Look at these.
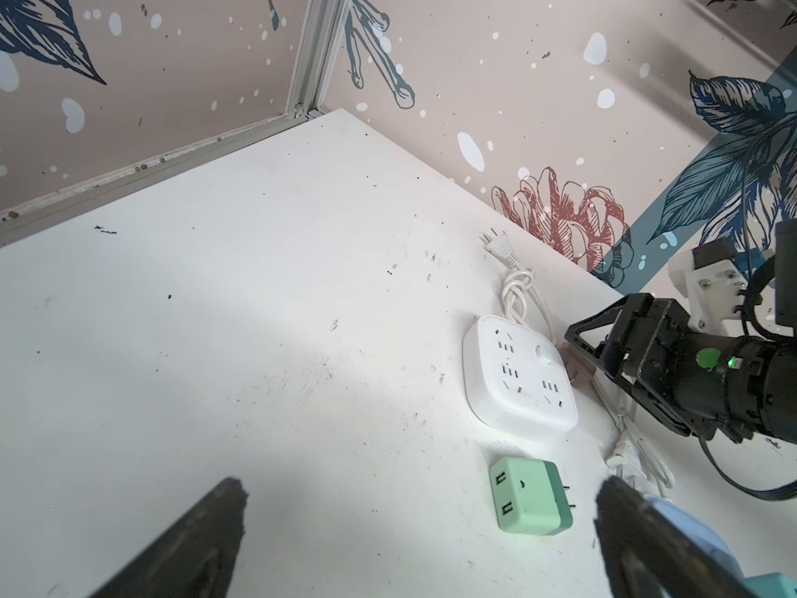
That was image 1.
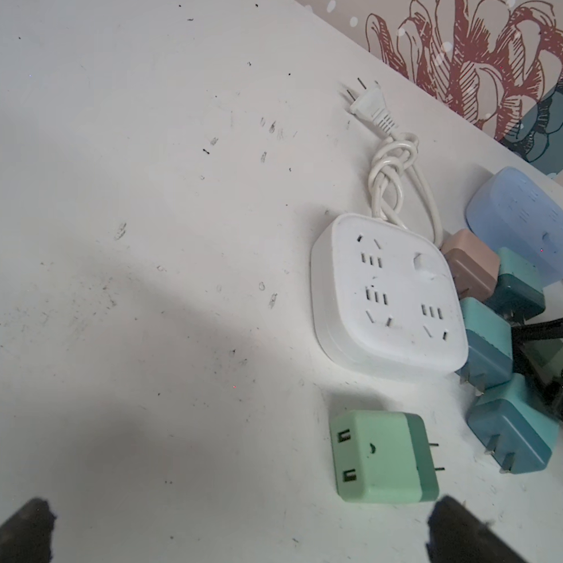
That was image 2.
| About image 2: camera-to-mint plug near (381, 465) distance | 189 mm. |
